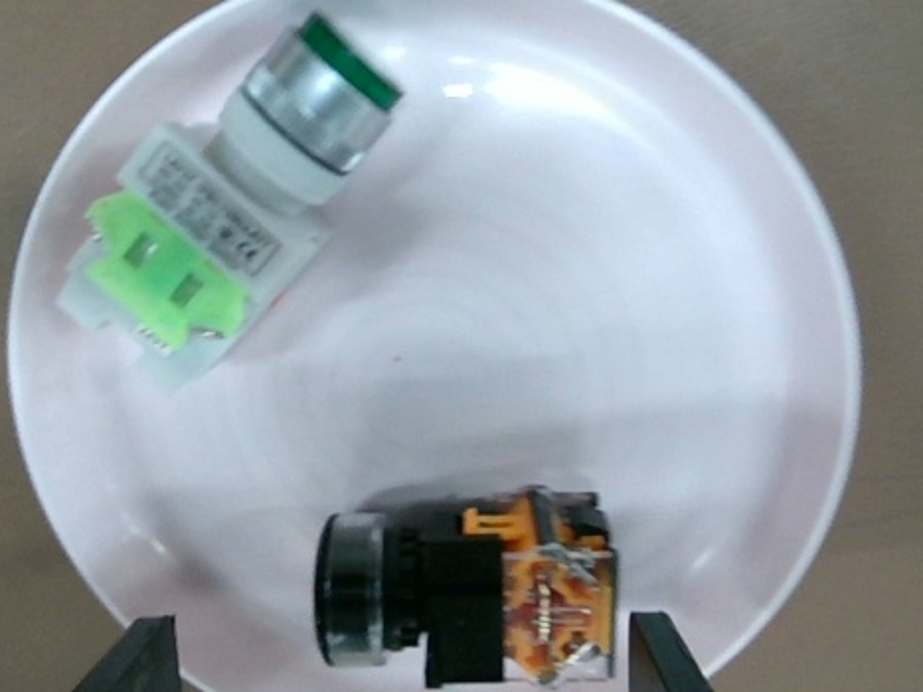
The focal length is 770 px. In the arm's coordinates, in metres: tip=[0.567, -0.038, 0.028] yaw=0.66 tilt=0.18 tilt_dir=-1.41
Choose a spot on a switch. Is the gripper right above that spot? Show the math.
Switch: pixel (469, 594)
Going straight down, the gripper lands at: (407, 605)
Offset right in the picture: about 0.014 m
Offset up in the picture: about 0.005 m
Picture right, in the arm's axes = (cos(yaw), sin(yaw)) = (cos(0.66), sin(0.66)) = (0.790, 0.613)
Picture up, in the arm's axes = (-sin(yaw), cos(yaw)) = (-0.613, 0.790)
Move = offset right * picture right + offset up * picture up = 0.014 * (0.790, 0.613) + 0.005 * (-0.613, 0.790) = (0.008, 0.013) m
New position = tip + move = (0.567, -0.038) + (0.008, 0.013) = (0.575, -0.025) m
Distance to move = sqrt(0.008^2 + 0.013^2) = 0.015 m
Lined up (within 0.02 m)? 0.015 < 0.02, so yes
